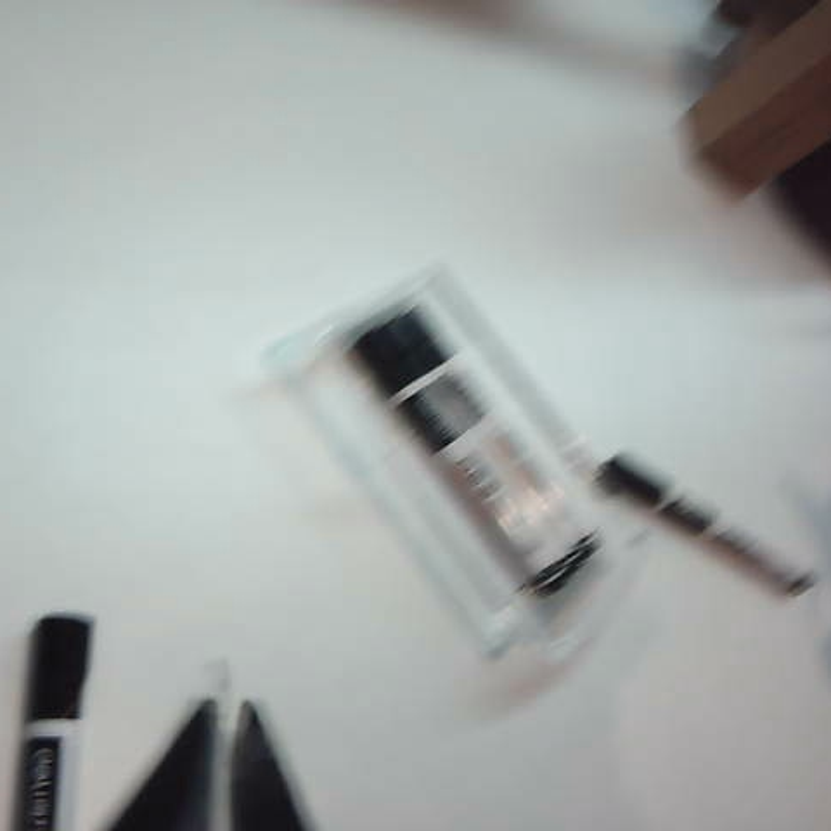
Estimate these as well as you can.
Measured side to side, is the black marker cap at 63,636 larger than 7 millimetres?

yes

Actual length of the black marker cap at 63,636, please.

approximately 3.0 centimetres

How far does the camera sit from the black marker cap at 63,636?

approximately 25.2 centimetres

